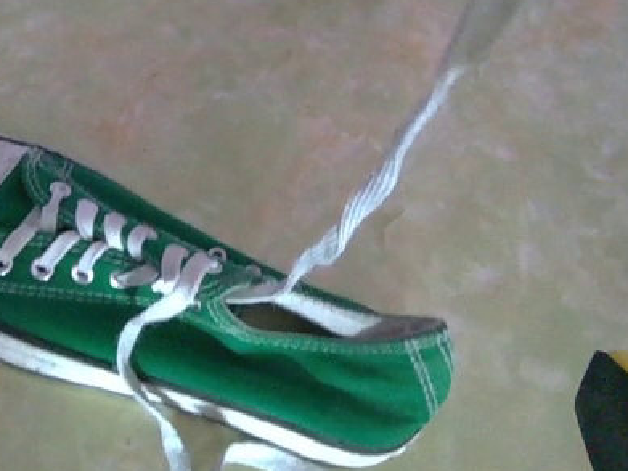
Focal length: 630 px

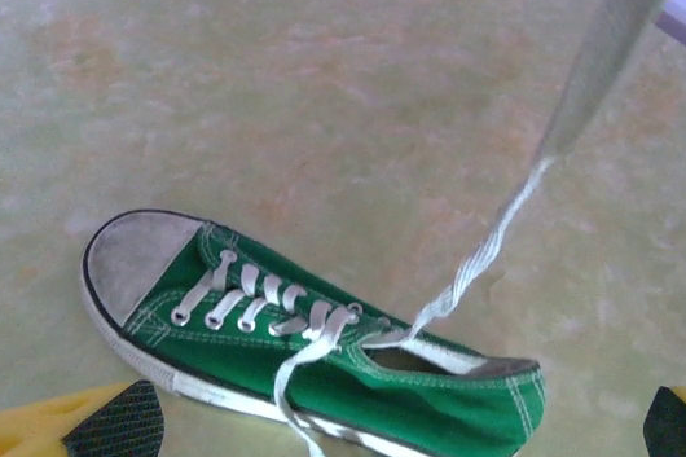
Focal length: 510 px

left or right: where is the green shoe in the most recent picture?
left
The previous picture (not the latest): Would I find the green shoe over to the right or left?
left
